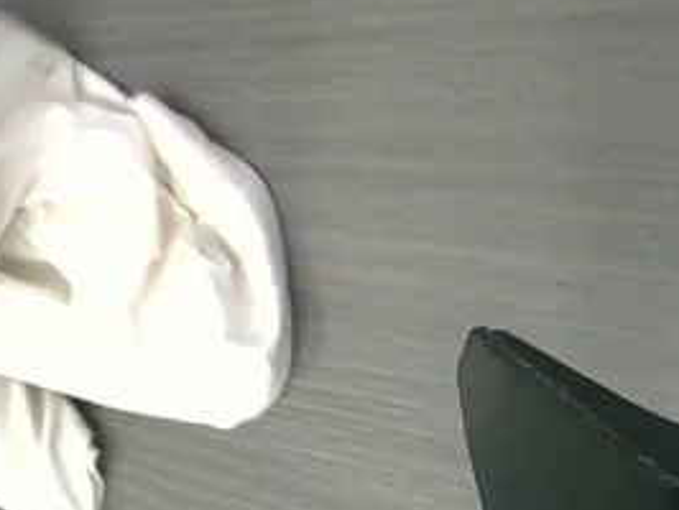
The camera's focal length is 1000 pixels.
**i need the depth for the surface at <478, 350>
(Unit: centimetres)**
15 centimetres

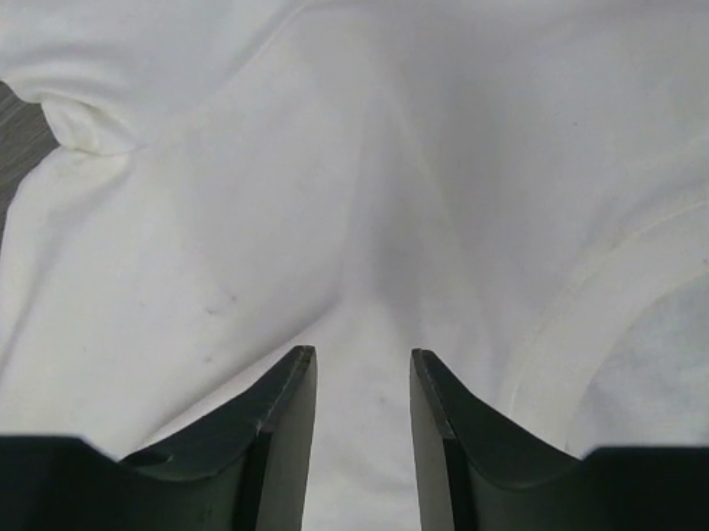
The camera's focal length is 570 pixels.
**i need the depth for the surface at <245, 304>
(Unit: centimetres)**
24 centimetres

